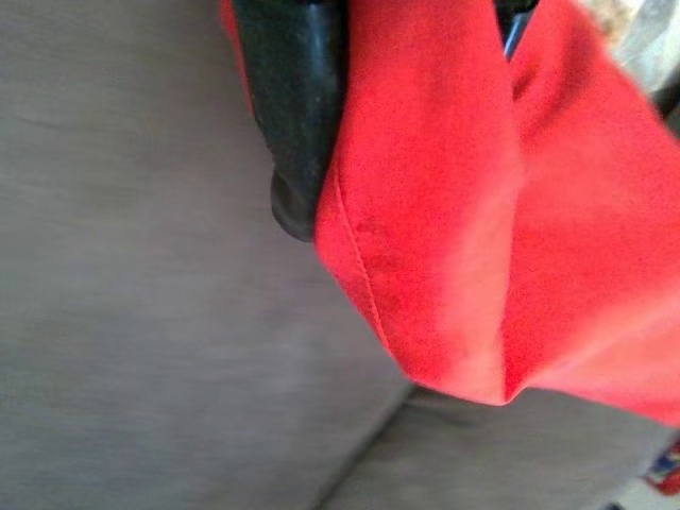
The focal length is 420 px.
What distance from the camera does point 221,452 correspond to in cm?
32.8

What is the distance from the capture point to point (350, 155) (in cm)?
5.8

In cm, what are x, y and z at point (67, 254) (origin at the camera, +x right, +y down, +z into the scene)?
(-14.2, 0.1, 21.5)

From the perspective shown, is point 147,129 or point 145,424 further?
point 145,424

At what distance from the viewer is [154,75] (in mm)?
206

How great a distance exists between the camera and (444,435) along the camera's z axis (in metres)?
0.384

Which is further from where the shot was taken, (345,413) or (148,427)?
(345,413)

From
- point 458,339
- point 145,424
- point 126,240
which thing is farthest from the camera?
point 145,424

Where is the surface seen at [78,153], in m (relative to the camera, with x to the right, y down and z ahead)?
(-0.128, -0.047, 0.201)

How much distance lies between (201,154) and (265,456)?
10.23 inches

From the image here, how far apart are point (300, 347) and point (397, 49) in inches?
10.89

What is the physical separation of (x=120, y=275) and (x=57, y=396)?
88mm

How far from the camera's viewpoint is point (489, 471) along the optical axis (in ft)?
1.227

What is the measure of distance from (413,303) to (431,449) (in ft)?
1.227

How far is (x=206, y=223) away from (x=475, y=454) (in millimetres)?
309

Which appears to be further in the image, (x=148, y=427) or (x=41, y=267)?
(x=148, y=427)

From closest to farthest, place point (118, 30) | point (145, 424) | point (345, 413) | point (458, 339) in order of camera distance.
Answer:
1. point (458, 339)
2. point (118, 30)
3. point (145, 424)
4. point (345, 413)

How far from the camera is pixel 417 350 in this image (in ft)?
0.235

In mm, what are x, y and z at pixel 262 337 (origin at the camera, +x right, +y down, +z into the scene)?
(-55, 59, 290)

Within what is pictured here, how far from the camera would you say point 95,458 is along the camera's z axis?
0.281 meters

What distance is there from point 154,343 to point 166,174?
0.346 ft

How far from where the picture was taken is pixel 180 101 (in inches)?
8.43

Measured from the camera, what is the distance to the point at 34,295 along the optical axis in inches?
8.56
